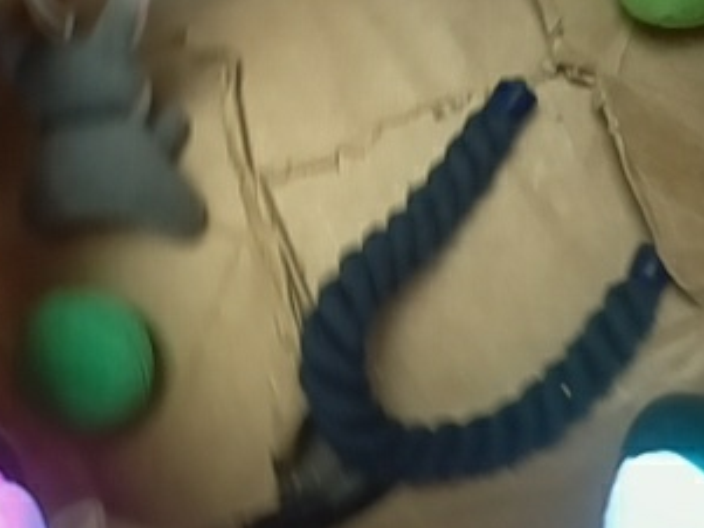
How far does the spot at (x=178, y=494) lie from the point of view of this shot?
roughly 24.7 centimeters
How far back from the lens is the spot at (x=118, y=365)?
roughly 23.2 centimeters
Any idea how far the spot at (x=181, y=377) is from the spot at (x=188, y=510)?
roughly 4.2 centimeters
Tell me the distance from the viewpoint to the spot at (x=134, y=94).
roughly 22.2 centimeters
Compute the depth of the spot at (x=181, y=377) in camera coordinates.
roughly 24.9 centimeters
Please tell me the depth of the spot at (x=188, y=510) as seen from the camera.
roughly 24.7 centimeters
